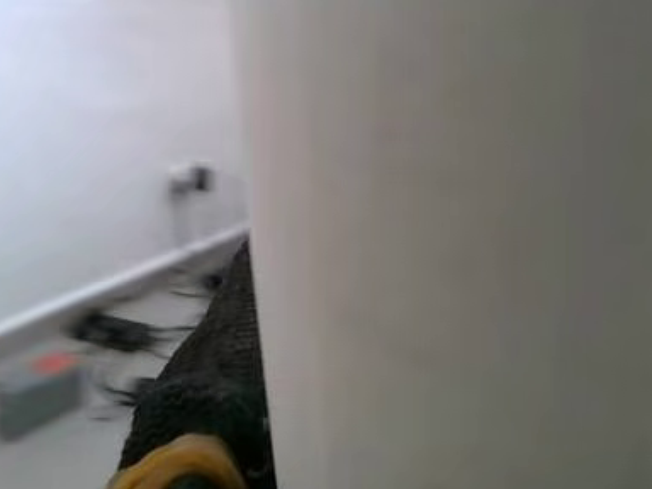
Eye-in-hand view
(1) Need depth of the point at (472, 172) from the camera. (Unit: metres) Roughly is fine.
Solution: roughly 0.06 m
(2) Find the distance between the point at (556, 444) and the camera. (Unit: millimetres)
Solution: roughly 54 mm
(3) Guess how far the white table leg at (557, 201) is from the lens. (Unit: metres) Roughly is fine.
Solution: roughly 0.06 m
